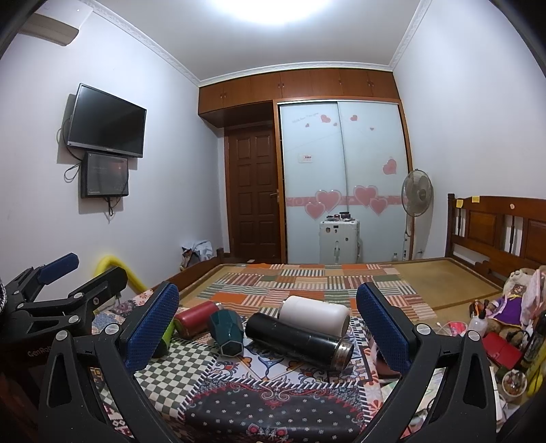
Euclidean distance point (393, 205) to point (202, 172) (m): 2.35
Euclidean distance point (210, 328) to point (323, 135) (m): 2.25
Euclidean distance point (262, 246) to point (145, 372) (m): 2.80
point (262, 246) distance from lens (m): 3.06
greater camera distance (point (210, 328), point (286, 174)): point (286, 174)
